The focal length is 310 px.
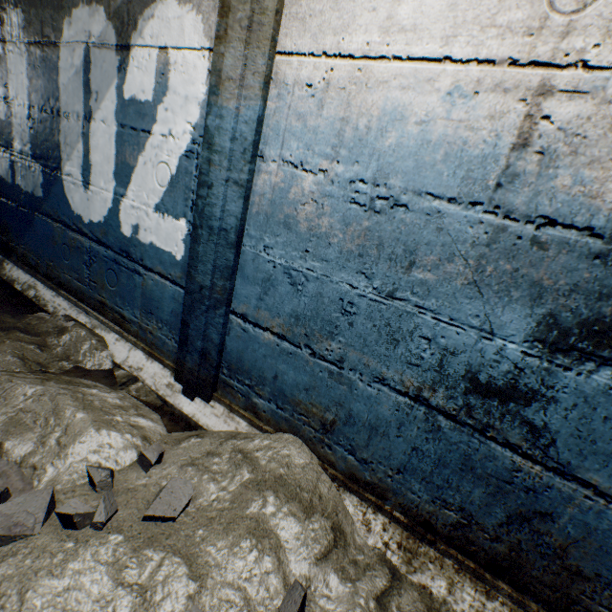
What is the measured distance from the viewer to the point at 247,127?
1125mm

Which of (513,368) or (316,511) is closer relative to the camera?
(513,368)

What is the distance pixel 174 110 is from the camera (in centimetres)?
133

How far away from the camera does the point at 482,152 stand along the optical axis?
0.83m

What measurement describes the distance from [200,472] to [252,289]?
761mm

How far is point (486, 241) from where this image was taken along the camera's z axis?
2.82 ft

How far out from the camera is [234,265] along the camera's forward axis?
4.24 ft

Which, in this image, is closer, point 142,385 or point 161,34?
point 161,34

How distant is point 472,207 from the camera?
2.82 feet

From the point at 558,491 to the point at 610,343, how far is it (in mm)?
455

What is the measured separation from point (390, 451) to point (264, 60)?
1.45 meters

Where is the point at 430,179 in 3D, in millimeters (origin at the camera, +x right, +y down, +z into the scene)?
(366, -372, 898)

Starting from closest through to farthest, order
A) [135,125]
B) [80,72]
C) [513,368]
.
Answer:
1. [513,368]
2. [135,125]
3. [80,72]

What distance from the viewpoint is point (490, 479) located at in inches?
38.2

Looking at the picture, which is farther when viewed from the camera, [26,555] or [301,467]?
[301,467]

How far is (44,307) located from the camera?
210 cm

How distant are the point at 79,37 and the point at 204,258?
1369 millimetres

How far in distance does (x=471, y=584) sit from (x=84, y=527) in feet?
4.07

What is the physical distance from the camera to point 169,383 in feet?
5.31

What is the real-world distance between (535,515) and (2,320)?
2.75 metres

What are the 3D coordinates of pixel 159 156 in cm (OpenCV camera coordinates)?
(-68, -70, 143)

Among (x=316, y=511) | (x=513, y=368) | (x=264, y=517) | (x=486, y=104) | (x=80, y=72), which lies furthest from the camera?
(x=80, y=72)

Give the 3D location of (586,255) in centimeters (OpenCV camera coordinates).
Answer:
(70, -12, 76)
